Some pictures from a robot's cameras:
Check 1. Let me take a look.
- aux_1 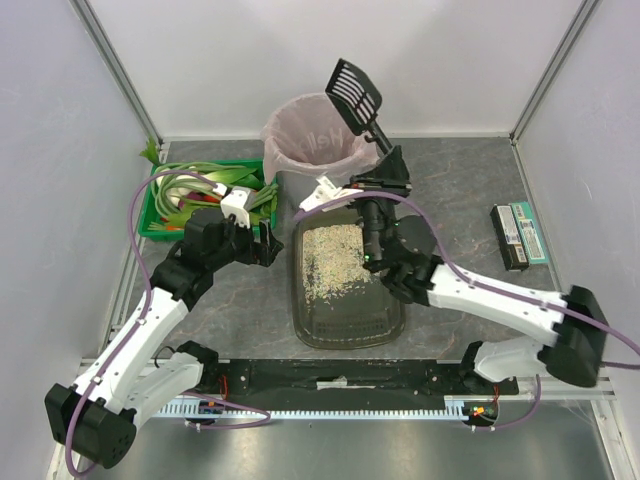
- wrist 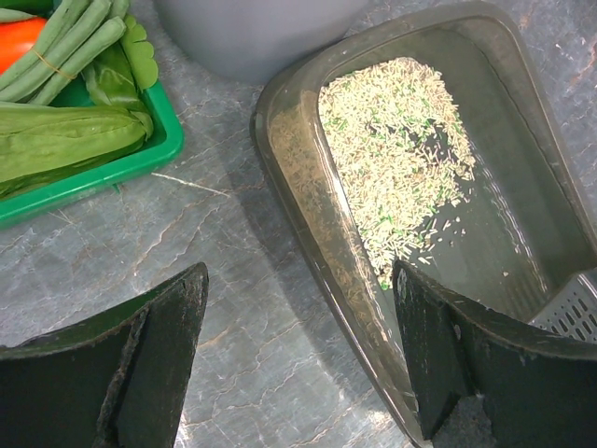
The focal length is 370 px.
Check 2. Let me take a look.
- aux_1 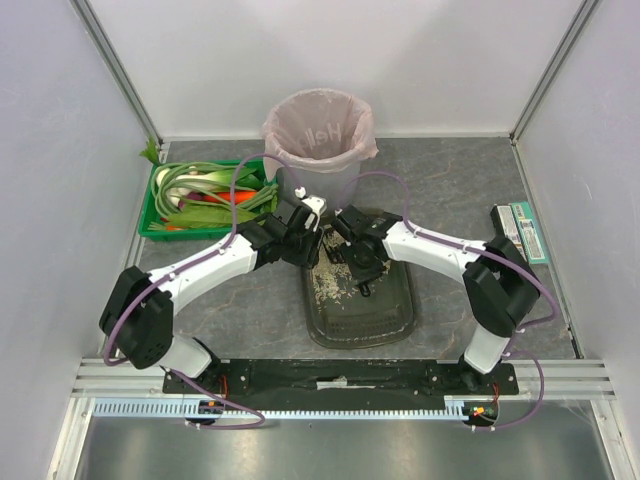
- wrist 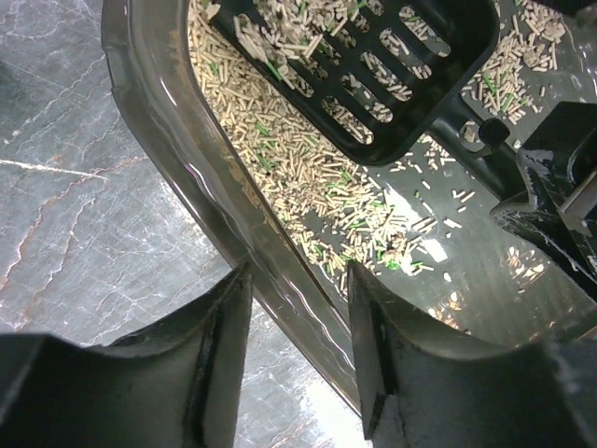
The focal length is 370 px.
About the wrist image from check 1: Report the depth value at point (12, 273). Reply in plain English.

As far as I can tell, point (12, 273) is 27.9 cm from the camera.

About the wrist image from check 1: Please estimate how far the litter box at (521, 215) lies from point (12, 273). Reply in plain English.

Taking depth into account, the litter box at (521, 215) and point (12, 273) are 48.4 cm apart.

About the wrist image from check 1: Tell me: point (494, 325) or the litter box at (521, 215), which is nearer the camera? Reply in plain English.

Point (494, 325) and the litter box at (521, 215) differ in depth, and the closer of them is point (494, 325).

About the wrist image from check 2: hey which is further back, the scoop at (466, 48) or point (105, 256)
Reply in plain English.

For the scoop at (466, 48) versus point (105, 256), the deeper object is point (105, 256).

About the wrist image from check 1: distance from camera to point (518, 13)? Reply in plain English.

Point (518, 13) sits 46.2 cm from the camera.

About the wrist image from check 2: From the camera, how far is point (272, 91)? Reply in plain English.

The distance between the lens and point (272, 91) is 20.3 cm.

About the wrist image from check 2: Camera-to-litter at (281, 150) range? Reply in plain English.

In camera coordinates, the litter at (281, 150) has a depth of 21.3 cm.

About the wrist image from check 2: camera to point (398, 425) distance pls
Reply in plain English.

Seen from the camera, point (398, 425) lies at a depth of 7.4 cm.

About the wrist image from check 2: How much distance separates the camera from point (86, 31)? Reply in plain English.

In camera coordinates, point (86, 31) has a depth of 18.9 cm.

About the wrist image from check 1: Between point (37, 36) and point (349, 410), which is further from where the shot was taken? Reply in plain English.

Between point (349, 410) and point (37, 36), the one lying at greater depth is point (349, 410).

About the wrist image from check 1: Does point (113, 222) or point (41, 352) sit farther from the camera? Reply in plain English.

Depth comparison of point (113, 222) and point (41, 352): the farther is point (113, 222).

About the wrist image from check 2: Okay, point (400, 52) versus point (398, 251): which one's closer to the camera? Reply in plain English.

Looking at point (400, 52) and point (398, 251), the camera sits closer to point (400, 52).

